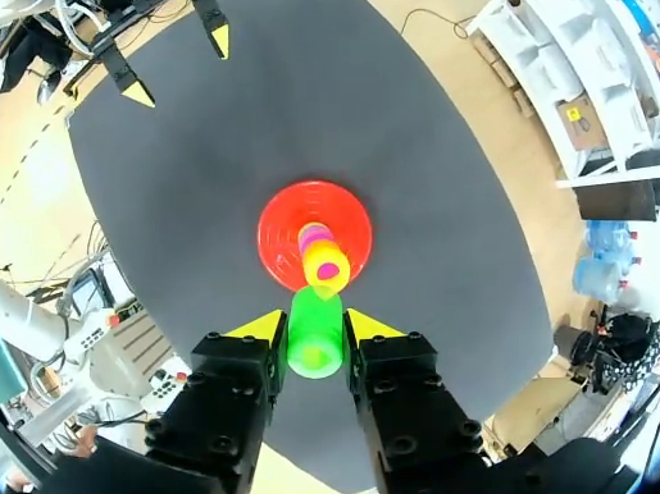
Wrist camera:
If I drew a straight line from the green cylinder near (315,330) to the spot at (154,271), how long would it be? Give it in cm. Round it. 42 cm.
Estimate the camera's range to the green cylinder near (315,330). Give it in cm. Round it. 11 cm.
What depth does the camera see the spot at (499,155) at? Give it in cm. Round it. 111 cm.
I want to know how far the spot at (355,69) is from the camera. Give it in cm. Round it. 39 cm.
ok so the spot at (235,64) and the spot at (423,56), which one is further away from the camera in this shot The spot at (423,56).
The spot at (182,161) is how far from the camera? Give it in cm. Round it. 38 cm.
